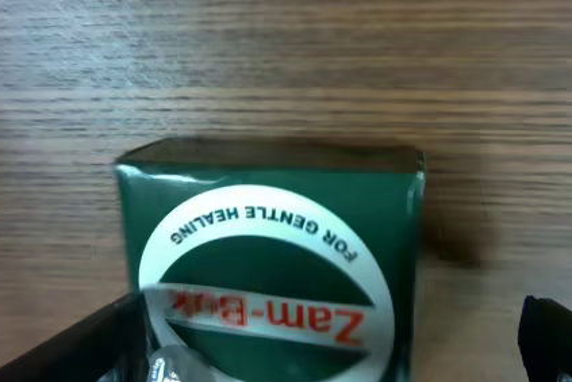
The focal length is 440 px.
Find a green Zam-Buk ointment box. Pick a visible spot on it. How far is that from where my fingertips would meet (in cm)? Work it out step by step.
Where the fingertips would meet: at (345, 316), depth ~ 9.5 cm
Green Zam-Buk ointment box: at (273, 224), depth ~ 8.6 cm
Forward = object depth - fingertip depth = 8.6 - 9.5 = -0.9 cm
Right of the fingertips ~ -1.4 cm
Down from the fingertips ~ -2.1 cm
Total distance = sqrt(forward**2 + right**2 + down**2) = sqrt((-0.9)**2 + (-1.4)**2 + (-2.1)**2) = 2.7 cm
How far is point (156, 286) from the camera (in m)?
0.09
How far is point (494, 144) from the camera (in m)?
0.10
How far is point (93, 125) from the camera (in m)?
0.11
